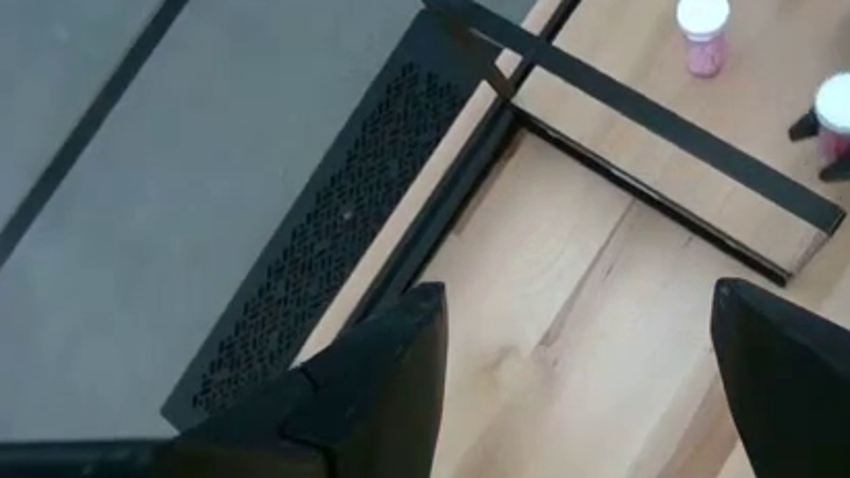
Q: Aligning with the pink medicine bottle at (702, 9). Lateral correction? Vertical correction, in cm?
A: 8.5cm right; 2.8cm up
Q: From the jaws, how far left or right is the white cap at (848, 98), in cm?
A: 13.4cm right
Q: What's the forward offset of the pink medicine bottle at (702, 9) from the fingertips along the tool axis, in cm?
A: 26.2cm
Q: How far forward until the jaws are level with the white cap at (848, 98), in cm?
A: 19.2cm
